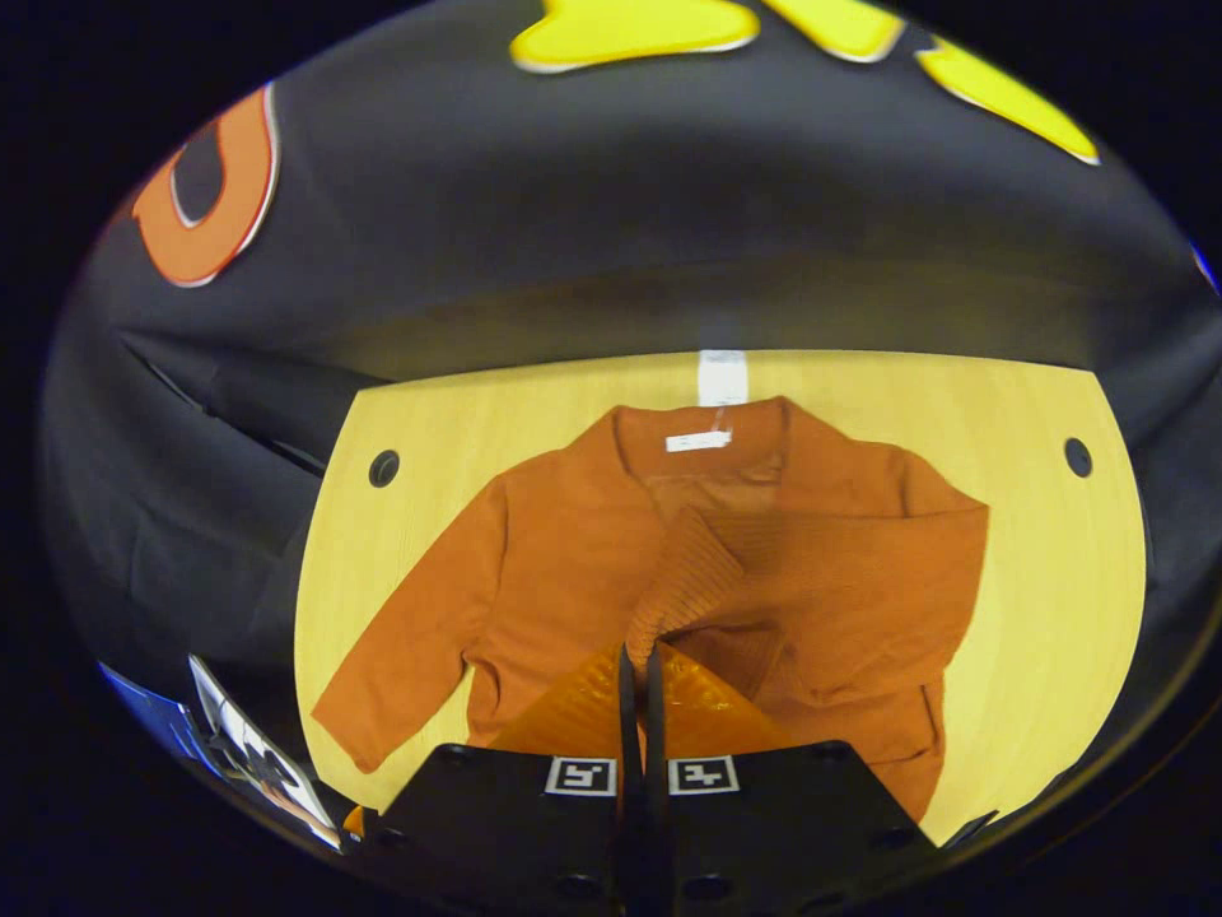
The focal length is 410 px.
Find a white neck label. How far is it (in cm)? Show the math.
Location: (699, 441)
Edge pixels: (664, 444), (730, 437)
Size in the image = √((730 - 664)² + (444 - 437)²) = 66 px
Actual size ≈ 6.2 cm
Distance from the camera = focal length · actual size / size in the image = 410 · 6.2 / 66 = 38.5 cm
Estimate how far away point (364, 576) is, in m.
0.394
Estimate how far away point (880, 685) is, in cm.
23.6
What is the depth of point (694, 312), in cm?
34.0
